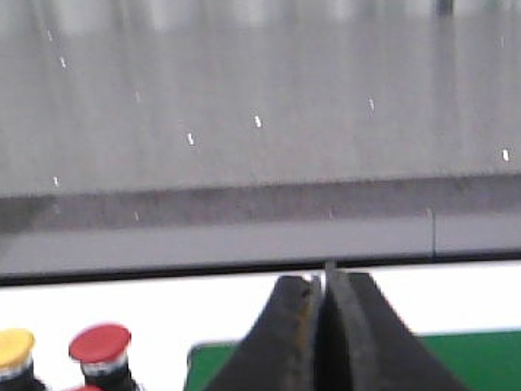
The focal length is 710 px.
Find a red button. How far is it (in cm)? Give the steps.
Pixel: (99, 345)
Edge pixels: (72, 343), (129, 343)
Apparent size = 129 − 72 = 57 px
Real size ≈ 3.6 cm
Distance from the camera = focal length × real size ÷ apparent size = 710 × 3.6 ÷ 57 = 44.8 cm
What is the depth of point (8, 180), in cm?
63.8
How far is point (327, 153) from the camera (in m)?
0.65
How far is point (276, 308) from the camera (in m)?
0.11
